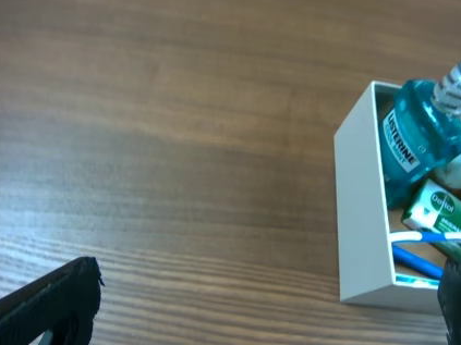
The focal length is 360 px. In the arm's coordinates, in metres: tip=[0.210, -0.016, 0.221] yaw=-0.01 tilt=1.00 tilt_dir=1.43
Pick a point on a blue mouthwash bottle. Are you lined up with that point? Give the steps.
Blue mouthwash bottle: pixel (422, 125)
Spot straight below the gripper: (213, 329)
Offset right in the image ≈ 0.151 m
Offset up in the image ≈ 0.146 m
Image right, in the arm's axes = (cos(yaw), sin(yaw)) = (cos(-0.01), sin(-0.01)) = (1.000, -0.010)
Image up, in the arm's axes = (-sin(yaw), cos(yaw)) = (0.010, 1.000)
Move = offset right · image right + offset up · image up = 0.151 · (1.000, -0.010) + 0.146 · (0.010, 1.000) = (0.152, 0.144) m
New position = tip + move = (0.210, -0.016) + (0.152, 0.144) = (0.362, 0.128) m
Distance to move = √(0.152² + 0.144²) = 0.209 m
Lined up (within 0.02 m)? 0.209 ≥ 0.02, so no
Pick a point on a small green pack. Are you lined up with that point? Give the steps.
Small green pack: pixel (437, 213)
Spot straight below the gripper: (213, 329)
Offset right in the image ≈ 0.218 m
Offset up in the image ≈ 0.108 m
Image right, in the arm's axes = (cos(yaw), sin(yaw)) = (cos(-0.01), sin(-0.01)) = (1.000, -0.010)
Image up, in the arm's axes = (-sin(yaw), cos(yaw)) = (0.010, 1.000)
Move = offset right · image right + offset up · image up = 0.218 · (1.000, -0.010) + 0.108 · (0.010, 1.000) = (0.219, 0.106) m
New position = tip + move = (0.210, -0.016) + (0.219, 0.106) = (0.429, 0.090) m
Distance to move = √(0.219² + 0.106²) = 0.243 m
Lined up (within 0.02 m)? 0.243 ≥ 0.02, so no
